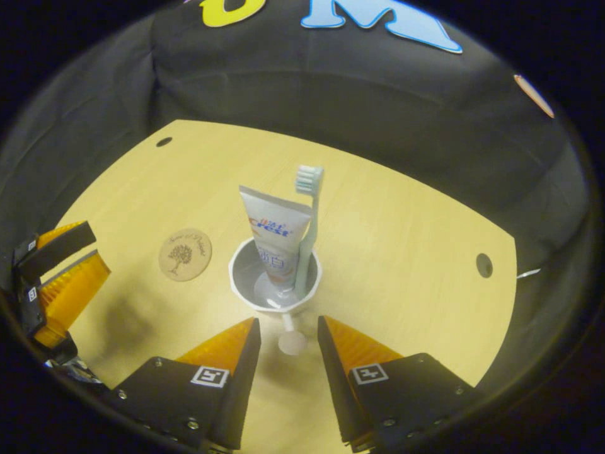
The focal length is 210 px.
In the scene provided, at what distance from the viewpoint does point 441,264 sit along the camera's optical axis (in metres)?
0.27

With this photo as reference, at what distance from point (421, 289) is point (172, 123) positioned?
85.0 cm

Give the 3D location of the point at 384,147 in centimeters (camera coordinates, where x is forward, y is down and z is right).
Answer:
(42.1, -21.3, 19.6)

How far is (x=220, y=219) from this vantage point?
297 millimetres

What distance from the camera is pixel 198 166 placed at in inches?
14.52

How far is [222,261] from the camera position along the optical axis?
0.849ft

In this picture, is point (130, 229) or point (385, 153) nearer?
point (130, 229)

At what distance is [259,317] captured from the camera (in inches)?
8.67

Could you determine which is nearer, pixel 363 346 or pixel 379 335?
pixel 363 346

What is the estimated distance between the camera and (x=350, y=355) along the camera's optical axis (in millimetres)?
87

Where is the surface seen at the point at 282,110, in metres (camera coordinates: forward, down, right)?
(0.458, -0.357, -0.047)

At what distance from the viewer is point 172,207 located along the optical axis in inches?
12.03

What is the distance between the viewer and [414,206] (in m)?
0.34

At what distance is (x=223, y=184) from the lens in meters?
0.34

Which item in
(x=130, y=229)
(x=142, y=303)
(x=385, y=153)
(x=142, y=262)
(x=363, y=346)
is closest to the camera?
(x=363, y=346)

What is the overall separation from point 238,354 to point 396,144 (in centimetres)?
49.9

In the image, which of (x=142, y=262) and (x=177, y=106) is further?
(x=177, y=106)

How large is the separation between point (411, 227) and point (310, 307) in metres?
0.22

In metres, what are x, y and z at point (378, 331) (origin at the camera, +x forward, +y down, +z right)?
(0.212, 0.149, 0.099)

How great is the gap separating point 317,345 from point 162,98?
41.00 inches

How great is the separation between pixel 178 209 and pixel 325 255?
0.856 feet

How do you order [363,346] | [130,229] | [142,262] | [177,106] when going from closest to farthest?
1. [363,346]
2. [142,262]
3. [130,229]
4. [177,106]

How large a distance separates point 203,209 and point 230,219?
0.06 meters
